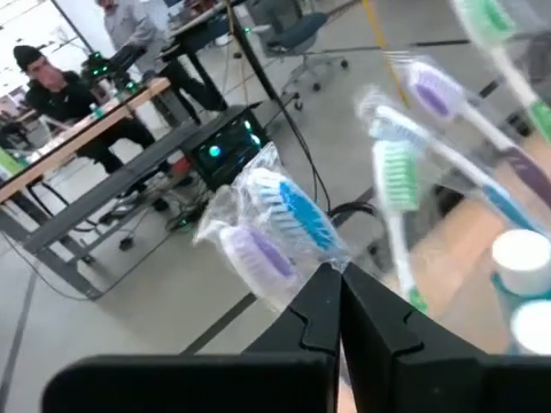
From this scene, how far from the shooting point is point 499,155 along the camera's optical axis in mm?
185

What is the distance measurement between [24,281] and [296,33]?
10.399 feet

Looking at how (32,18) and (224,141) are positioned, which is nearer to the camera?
(224,141)

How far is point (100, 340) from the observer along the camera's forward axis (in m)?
2.09

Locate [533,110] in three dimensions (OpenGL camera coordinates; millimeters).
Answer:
(130, 49, -178)

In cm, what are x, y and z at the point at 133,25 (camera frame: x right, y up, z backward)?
(-97.7, 125.1, -264.0)

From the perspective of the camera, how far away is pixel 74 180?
294.2cm

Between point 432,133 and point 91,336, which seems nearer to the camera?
point 432,133

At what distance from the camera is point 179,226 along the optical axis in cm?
260.0

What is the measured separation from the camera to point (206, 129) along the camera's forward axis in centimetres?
231.4

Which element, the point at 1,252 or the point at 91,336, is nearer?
the point at 91,336

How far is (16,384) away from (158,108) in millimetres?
1800

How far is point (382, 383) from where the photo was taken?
0.209 feet

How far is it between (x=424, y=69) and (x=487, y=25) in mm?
34

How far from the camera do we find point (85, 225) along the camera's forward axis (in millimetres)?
2771

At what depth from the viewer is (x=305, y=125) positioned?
9.302ft

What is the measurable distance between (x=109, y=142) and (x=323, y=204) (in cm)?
139.5

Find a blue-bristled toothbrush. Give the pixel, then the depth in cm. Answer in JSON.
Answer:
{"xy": [274, 218], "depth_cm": 13.2}

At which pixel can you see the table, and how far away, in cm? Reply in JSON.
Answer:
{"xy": [78, 140], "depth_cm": 204.5}
